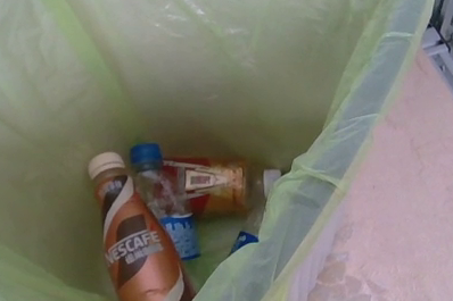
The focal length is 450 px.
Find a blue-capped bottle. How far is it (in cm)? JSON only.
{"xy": [167, 202], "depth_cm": 41.5}
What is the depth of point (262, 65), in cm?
31.7
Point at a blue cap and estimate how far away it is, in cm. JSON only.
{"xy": [145, 153], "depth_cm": 42.9}
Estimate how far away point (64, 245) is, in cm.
40.2
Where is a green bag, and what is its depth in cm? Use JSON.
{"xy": [248, 28], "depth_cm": 29.7}
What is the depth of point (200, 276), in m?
0.428
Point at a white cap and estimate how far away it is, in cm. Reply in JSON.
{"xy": [109, 160], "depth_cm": 39.9}
